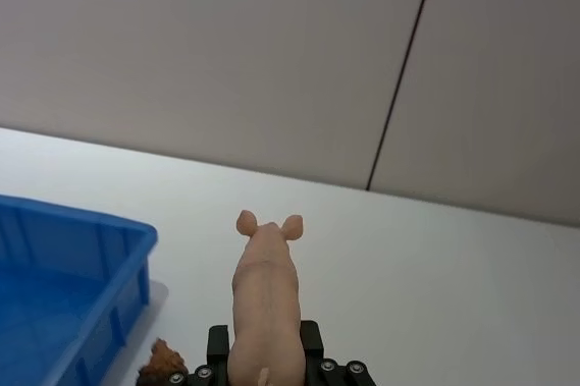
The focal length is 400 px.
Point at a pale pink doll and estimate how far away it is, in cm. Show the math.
Location: (264, 296)
Edge pixels: (233, 312), (300, 316)
Span in pixels = √((300 − 233)² + (316 − 312)²) = 67 px
Real span ≈ 2.7 cm
Distance from the camera = focal length × real span ÷ span in pixels = 400 × 2.7 ÷ 67 = 16.1 cm
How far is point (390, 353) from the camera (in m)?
0.339
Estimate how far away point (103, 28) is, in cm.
50.0
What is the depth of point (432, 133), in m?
0.505
